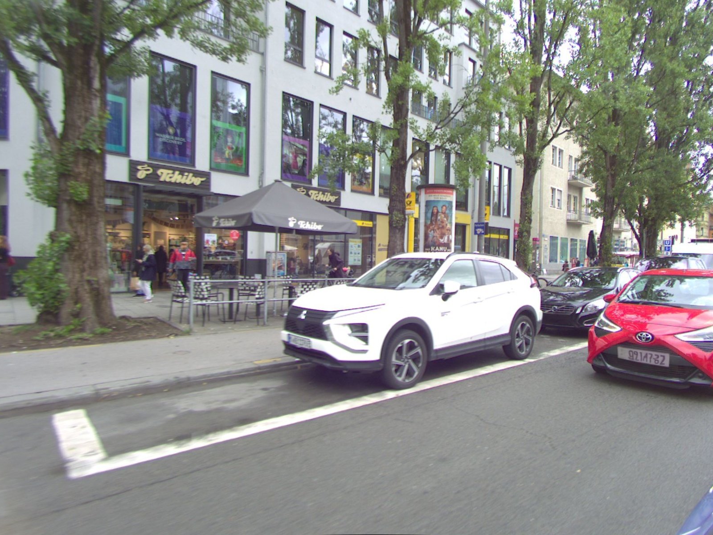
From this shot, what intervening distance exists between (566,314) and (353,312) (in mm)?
5924

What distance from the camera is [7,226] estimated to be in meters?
12.8

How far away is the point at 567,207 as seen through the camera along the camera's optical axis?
43.5 m

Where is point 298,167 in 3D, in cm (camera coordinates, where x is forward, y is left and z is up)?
(1893, 245, 409)

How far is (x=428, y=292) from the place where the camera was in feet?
18.3

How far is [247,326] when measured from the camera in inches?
352

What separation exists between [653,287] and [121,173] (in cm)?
1481

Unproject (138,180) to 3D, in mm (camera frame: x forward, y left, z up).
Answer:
(14809, 7121, 2755)

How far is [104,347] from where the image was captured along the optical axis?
6827 millimetres

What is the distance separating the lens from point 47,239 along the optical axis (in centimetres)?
804

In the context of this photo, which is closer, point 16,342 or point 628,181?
point 16,342

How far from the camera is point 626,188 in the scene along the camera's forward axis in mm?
22245

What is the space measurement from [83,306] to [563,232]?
143 feet

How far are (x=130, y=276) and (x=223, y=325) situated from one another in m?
6.22

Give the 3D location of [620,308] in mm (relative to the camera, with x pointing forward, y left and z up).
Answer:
(5780, -3546, -524)

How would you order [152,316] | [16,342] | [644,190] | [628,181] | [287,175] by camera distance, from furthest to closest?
[644,190]
[628,181]
[287,175]
[152,316]
[16,342]

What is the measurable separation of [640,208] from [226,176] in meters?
25.1

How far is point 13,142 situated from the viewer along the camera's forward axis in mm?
12837

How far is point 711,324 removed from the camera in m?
4.91

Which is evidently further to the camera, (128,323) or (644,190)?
(644,190)

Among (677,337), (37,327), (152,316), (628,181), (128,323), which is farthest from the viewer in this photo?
(628,181)

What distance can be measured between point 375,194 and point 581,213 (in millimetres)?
34348

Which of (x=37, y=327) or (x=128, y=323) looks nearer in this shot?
(x=37, y=327)
